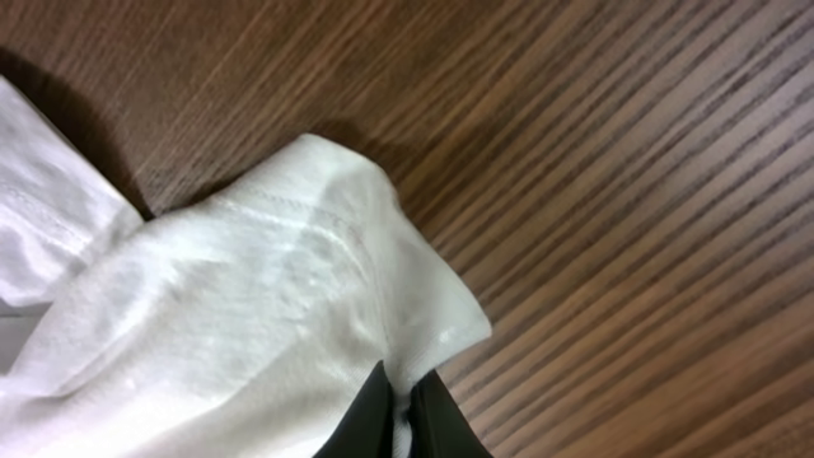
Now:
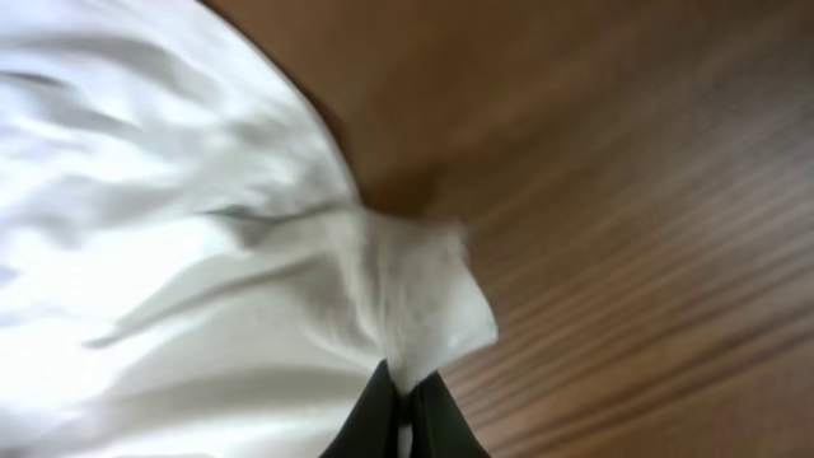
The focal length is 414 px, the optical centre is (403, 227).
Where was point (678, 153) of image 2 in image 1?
[688, 24]
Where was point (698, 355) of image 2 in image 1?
[768, 366]
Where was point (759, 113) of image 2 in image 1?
out of view
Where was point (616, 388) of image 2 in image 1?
[642, 436]
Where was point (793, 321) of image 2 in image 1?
out of view
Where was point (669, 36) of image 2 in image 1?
out of view
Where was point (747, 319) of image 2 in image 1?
out of view
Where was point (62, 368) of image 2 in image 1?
out of view
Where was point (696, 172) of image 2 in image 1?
[725, 54]
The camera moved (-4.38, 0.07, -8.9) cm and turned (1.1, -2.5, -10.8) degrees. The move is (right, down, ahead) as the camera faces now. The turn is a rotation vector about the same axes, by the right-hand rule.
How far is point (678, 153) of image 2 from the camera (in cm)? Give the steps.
Same point in image 1: (688, 24)
Lens distortion: small
Without the rotation = (688, 24) rotated by (-1.1, 2.5, 10.8) degrees = (747, 87)
Disparity in x = 747 - 678 = 69 px
Pixels from centre = 747 - 403 = 344 px
Depth = (focal length · move right - pixels from centre · move ahead) / disparity = (414 · (-4.38) - 344 · (-8.9)) / 69 = (-1813.32 - (-3061.6)) / 69 = 1248.28 / 69 = 18.1 cm
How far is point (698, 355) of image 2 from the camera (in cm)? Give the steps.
Same point in image 1: (768, 366)
Lens distortion: small
Without the rotation = (768, 366) rotated by (-1.1, 2.5, 10.8) degrees = (769, 452)
Disparity in y = 452 - 355 = 97 px
Pixels from centre = 452 - 227 = 225 px
Depth = (focal length · move down - pixels from centre · move ahead) / disparity = (414 · 0.07 - 225 · (-8.9)) / 97 = (28.98 - (-2002.5)) / 97 = 2031.48 / 97 = 20.9 cm
